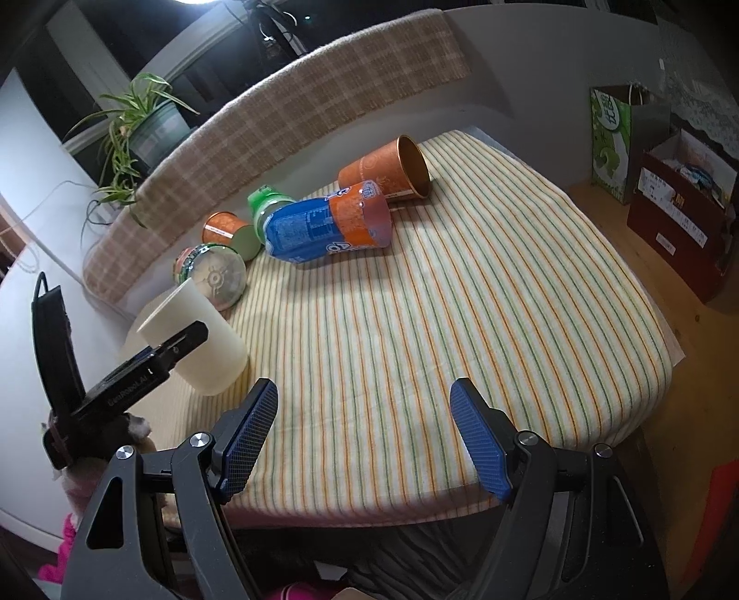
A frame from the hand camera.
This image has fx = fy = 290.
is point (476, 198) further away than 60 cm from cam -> no
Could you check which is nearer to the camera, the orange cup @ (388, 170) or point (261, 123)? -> the orange cup @ (388, 170)
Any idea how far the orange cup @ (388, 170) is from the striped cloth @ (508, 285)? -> roughly 15.7 cm
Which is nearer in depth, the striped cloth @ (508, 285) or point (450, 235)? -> the striped cloth @ (508, 285)
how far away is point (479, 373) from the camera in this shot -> roughly 17.1 cm
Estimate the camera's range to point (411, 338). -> roughly 20.7 cm
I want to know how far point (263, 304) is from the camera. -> roughly 30.9 cm
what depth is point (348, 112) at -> roughly 36.0 cm
